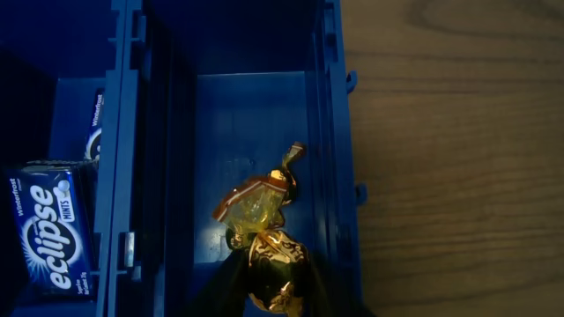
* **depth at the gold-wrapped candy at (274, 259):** 9.2 centimetres
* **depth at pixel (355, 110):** 21.4 centimetres
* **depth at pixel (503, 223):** 20.1 centimetres
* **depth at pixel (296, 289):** 9.0 centimetres
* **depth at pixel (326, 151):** 13.9 centimetres
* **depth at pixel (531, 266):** 19.6 centimetres
